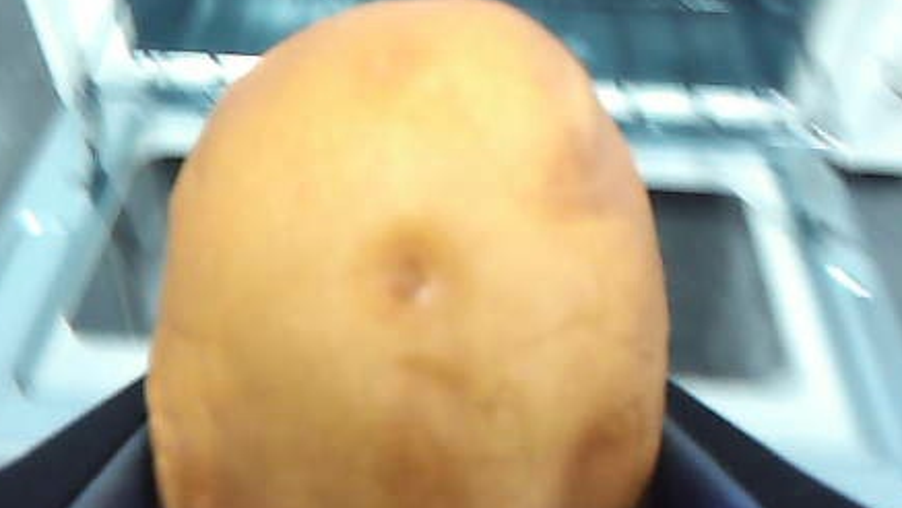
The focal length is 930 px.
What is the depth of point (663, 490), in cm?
10.9
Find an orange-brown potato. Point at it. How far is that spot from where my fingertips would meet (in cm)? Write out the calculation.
Where the fingertips would meet: at (414, 374), depth ≈ 13.4 cm
Orange-brown potato: at (405, 389), depth ≈ 8.1 cm
Forward = object depth - fingertip depth = 8.1 - 13.4 = -5.3 cm
Right of the fingertips ≈ -0.1 cm
Down from the fingertips ≈ -0.9 cm
Distance = √(forward² + right² + down²) = √((-5.3)² + (-0.1)² + (-0.9)²) = 5.4 cm
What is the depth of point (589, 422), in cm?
8.6
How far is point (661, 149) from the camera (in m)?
0.35
